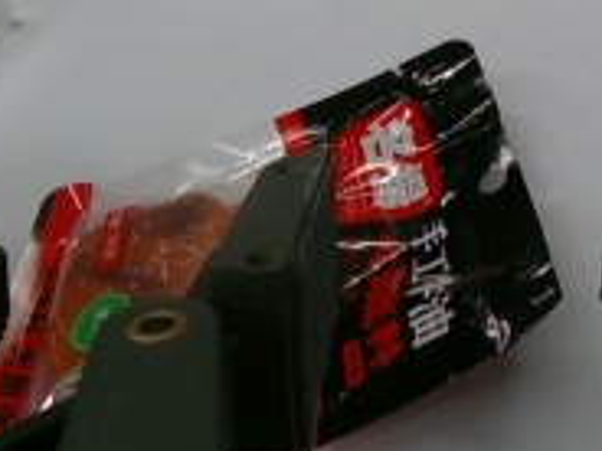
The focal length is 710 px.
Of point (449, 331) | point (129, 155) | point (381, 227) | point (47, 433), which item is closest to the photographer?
point (47, 433)

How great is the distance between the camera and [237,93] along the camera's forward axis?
0.288 m

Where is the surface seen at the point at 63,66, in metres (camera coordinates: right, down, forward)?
(-0.115, -0.079, 0.374)

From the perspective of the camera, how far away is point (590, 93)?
204 millimetres

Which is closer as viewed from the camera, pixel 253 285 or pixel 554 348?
pixel 253 285

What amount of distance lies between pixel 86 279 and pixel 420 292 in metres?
0.096

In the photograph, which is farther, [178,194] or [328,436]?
[178,194]

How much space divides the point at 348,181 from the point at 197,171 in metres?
0.049

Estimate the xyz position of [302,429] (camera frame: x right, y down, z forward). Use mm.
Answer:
(1, 22, 81)

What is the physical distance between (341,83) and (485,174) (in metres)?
0.099

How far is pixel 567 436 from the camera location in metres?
0.141

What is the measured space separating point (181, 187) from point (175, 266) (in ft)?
0.108

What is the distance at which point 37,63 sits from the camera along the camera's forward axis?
38.8cm

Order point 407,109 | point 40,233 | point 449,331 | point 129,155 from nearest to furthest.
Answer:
point 449,331
point 407,109
point 40,233
point 129,155

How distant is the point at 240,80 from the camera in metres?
0.294

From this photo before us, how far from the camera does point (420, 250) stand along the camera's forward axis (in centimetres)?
17.5

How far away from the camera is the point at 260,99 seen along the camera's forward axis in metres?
0.279

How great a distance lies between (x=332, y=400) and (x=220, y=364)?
0.094 m

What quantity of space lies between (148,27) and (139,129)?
0.091m

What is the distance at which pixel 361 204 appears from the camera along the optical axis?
19.8 cm

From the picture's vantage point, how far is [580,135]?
0.638ft

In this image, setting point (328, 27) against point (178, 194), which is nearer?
point (178, 194)

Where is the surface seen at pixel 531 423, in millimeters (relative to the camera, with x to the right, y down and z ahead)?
(49, 42, 147)
